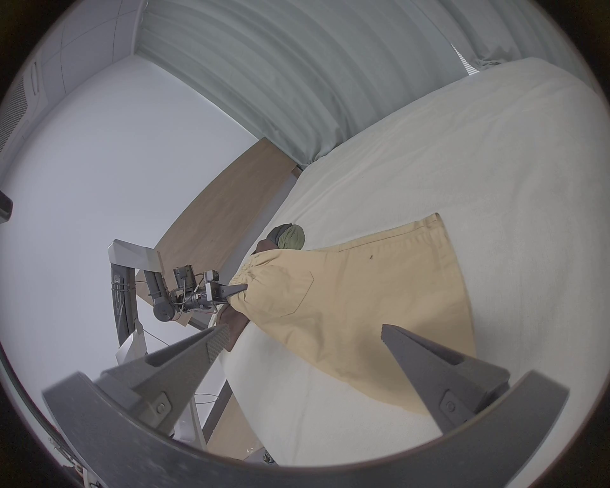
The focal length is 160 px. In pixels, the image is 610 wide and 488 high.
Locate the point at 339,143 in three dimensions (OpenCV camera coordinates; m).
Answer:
(0.266, -0.758, 1.105)

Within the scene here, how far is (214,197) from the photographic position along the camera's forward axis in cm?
97.7

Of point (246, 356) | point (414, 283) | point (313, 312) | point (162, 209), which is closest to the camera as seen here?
point (414, 283)

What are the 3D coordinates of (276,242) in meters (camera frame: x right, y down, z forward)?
(-0.103, -0.010, 0.623)

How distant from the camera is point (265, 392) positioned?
0.261m

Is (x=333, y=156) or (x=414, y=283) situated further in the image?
(x=333, y=156)

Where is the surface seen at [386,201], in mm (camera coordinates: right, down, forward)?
(194, -103, 358)

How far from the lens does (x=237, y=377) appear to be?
1.153 ft

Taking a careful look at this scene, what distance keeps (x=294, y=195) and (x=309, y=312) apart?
87.3 centimetres

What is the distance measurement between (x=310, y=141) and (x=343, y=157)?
0.523 metres

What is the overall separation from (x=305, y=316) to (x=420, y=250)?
23.0cm

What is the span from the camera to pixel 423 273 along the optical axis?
20.2 centimetres

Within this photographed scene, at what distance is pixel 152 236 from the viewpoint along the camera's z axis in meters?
0.756

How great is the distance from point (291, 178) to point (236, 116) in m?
0.751

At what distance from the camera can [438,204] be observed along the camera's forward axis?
0.237 meters

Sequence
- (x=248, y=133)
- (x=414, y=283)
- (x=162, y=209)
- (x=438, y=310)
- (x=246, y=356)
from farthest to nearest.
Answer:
(x=248, y=133) > (x=162, y=209) > (x=246, y=356) > (x=414, y=283) > (x=438, y=310)

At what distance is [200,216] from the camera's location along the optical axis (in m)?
0.912

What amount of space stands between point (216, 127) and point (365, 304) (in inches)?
62.63

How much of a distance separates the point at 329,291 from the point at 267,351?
0.709ft

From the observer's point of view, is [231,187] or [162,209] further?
[231,187]

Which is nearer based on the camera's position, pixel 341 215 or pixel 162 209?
pixel 341 215

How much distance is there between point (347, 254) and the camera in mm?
339

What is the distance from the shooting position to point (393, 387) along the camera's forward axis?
0.134 m
